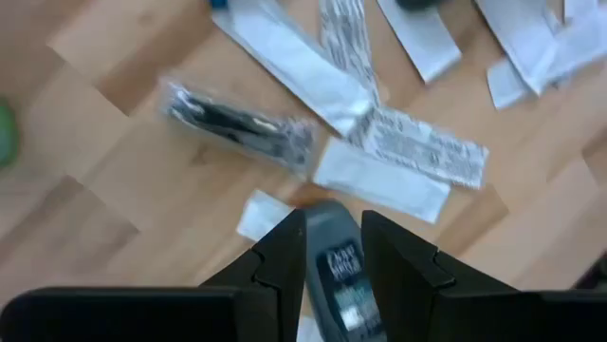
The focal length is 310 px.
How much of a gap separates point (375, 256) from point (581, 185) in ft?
0.796

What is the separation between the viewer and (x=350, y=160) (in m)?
0.179

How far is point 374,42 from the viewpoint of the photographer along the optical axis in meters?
0.171

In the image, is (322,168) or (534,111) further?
(534,111)

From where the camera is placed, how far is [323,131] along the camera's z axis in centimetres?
17.3

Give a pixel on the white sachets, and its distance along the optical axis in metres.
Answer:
(379, 180), 0.187 metres

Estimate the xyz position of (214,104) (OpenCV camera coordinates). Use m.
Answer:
(-0.046, -0.035, 0.155)

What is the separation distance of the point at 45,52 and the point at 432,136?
0.205m

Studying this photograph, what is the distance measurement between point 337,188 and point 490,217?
0.121 metres

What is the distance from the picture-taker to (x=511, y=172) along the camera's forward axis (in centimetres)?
21.4

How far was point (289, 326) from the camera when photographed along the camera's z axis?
0.241ft

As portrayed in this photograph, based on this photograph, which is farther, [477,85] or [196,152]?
[477,85]

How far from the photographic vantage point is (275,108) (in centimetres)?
16.5

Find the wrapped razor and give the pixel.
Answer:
(238,124)

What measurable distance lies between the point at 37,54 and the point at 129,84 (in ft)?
0.123

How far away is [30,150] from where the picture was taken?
0.464 feet

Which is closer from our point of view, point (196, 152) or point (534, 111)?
point (196, 152)

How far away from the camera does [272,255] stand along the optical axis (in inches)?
2.79

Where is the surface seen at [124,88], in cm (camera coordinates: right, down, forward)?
(-8.7, -4.0, 14.6)
